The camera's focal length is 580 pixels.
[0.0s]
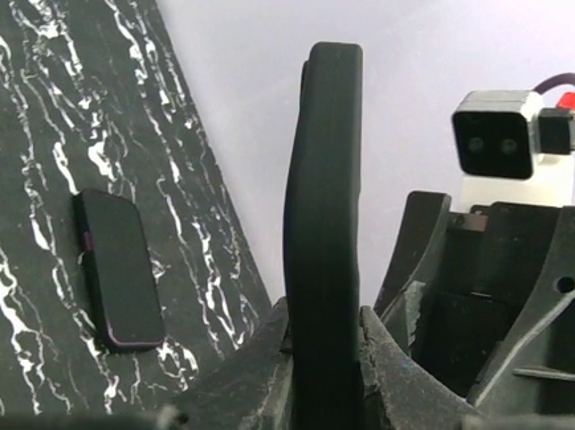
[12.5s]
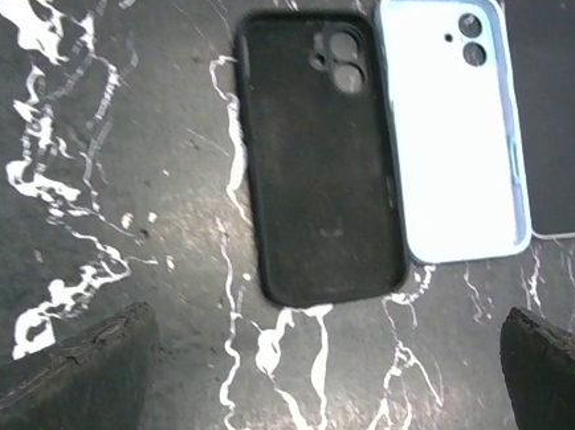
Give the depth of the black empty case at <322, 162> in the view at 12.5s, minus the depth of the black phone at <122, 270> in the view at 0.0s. -0.226 metres
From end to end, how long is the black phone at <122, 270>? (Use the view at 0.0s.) ~0.153 metres
